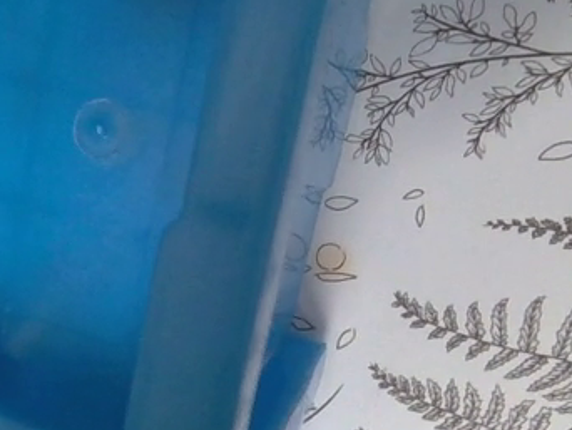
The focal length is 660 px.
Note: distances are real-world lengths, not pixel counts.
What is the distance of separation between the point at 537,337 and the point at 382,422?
44mm

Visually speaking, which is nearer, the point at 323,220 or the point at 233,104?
the point at 233,104

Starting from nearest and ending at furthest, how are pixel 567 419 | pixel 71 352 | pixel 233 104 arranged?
pixel 233 104 < pixel 567 419 < pixel 71 352

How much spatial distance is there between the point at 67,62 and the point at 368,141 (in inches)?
3.38

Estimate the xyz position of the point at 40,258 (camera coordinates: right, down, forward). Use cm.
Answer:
(-7.2, 1.3, 18.5)

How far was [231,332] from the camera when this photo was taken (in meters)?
0.07

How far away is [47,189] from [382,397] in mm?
109

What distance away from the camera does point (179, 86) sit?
0.17 metres

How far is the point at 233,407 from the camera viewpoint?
2.84 inches

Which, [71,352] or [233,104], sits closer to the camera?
[233,104]

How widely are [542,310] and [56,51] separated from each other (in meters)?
0.14

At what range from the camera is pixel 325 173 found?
0.540 feet

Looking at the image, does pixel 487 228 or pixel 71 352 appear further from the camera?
pixel 71 352

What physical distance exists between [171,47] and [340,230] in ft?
0.22

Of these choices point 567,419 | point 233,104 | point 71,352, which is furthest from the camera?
point 71,352

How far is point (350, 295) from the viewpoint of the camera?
17.1 cm

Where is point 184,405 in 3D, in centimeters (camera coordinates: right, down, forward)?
(-1.2, 2.2, 7.4)

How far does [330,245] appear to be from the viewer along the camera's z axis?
6.73 inches

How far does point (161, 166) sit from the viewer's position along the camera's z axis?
17.7cm

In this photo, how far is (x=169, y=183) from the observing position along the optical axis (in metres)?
0.18

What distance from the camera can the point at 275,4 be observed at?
0.231 ft

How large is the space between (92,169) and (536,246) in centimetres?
11.7

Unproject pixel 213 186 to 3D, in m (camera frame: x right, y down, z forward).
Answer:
(-0.008, -0.003, 0.072)
